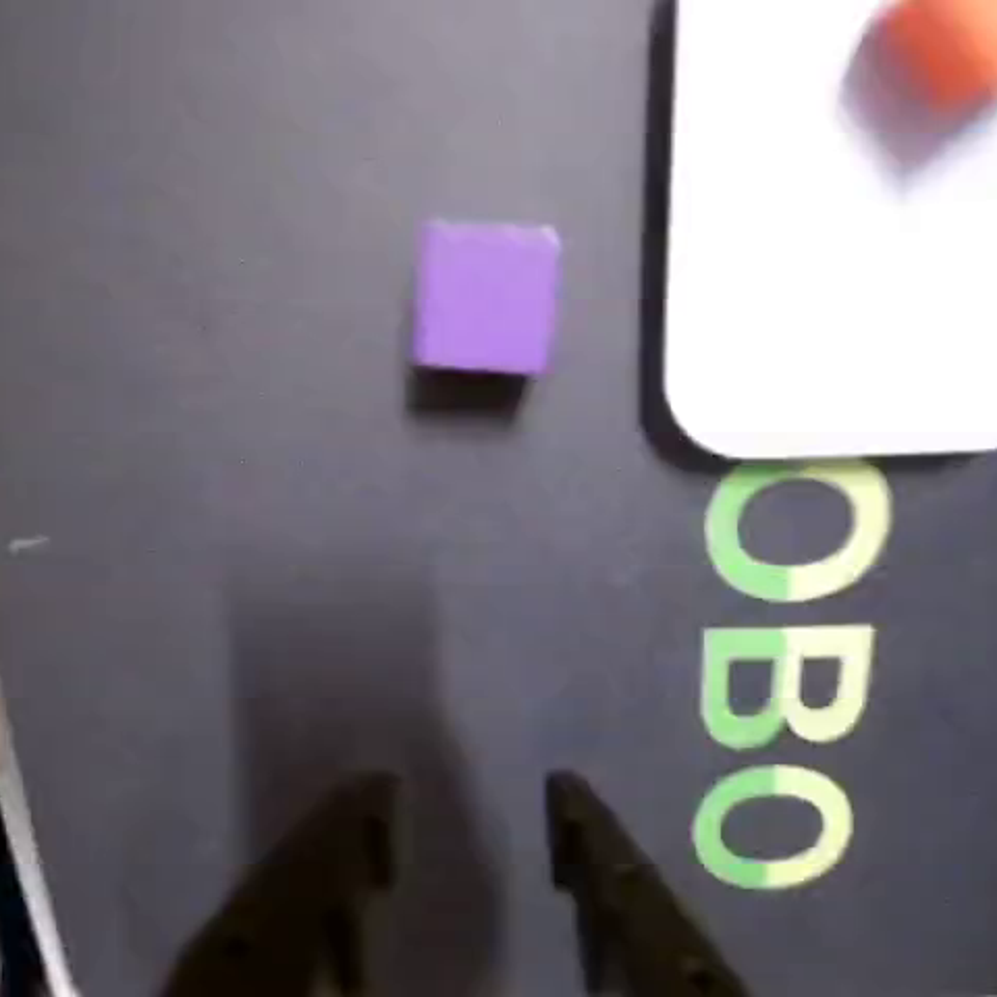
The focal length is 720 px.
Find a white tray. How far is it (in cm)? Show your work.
Position in the image: (885, 268)
Edge pixels: (886, 453), (897, 71)
Size in pixels = sqrt((897 - 886)^2 + (453 - 71)^2) = 382 px
Physical size: about 7.5 cm
Depth = focal length * physical size / size in pixels = 720 * 7.5 / 382 = 14.1 cm
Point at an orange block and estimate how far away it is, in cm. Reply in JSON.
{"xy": [968, 50], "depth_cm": 12.4}
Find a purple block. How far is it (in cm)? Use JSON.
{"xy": [484, 275], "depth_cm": 12.6}
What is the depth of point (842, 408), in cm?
15.7
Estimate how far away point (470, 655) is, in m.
0.176
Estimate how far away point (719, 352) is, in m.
0.155
